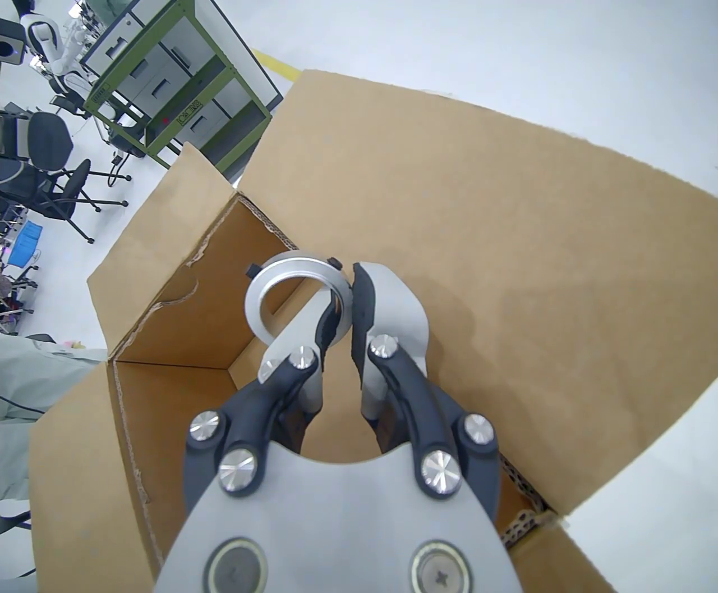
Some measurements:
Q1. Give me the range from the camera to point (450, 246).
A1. 12 cm

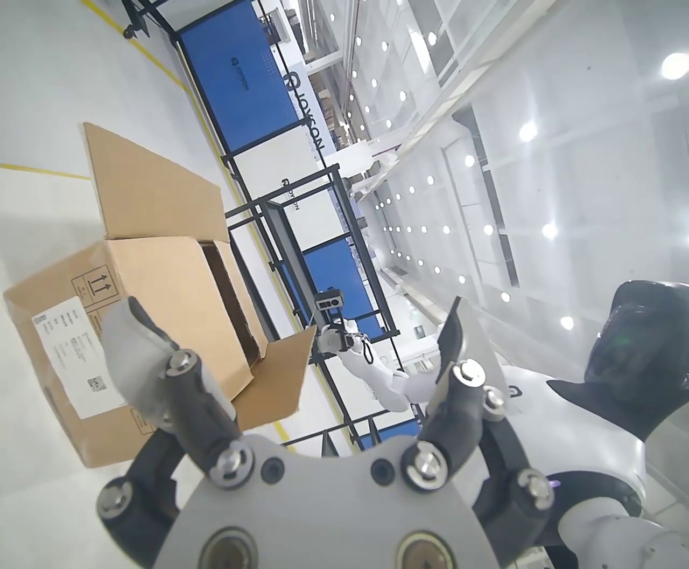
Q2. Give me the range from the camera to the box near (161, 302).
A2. 29 cm

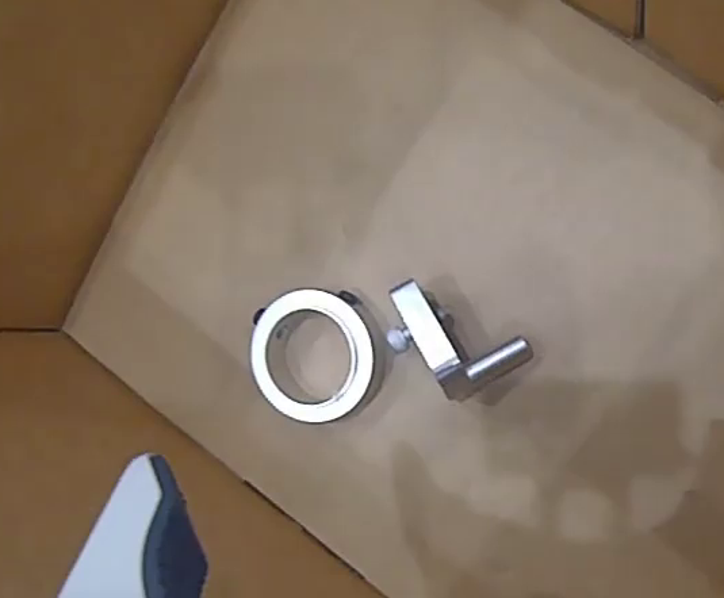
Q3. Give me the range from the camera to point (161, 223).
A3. 29 cm

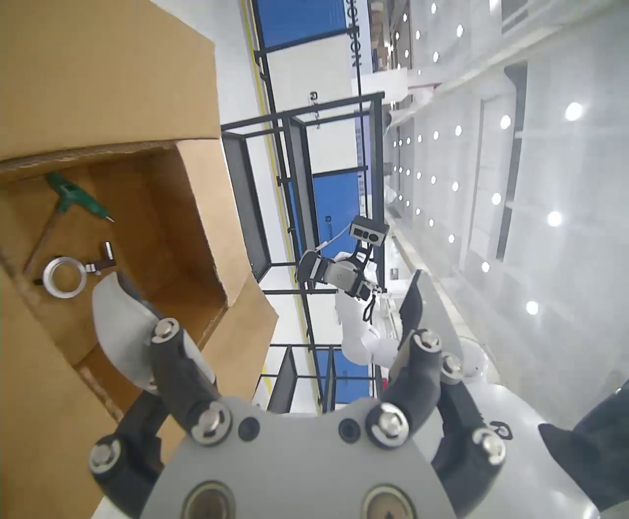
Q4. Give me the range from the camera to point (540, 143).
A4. 293 cm

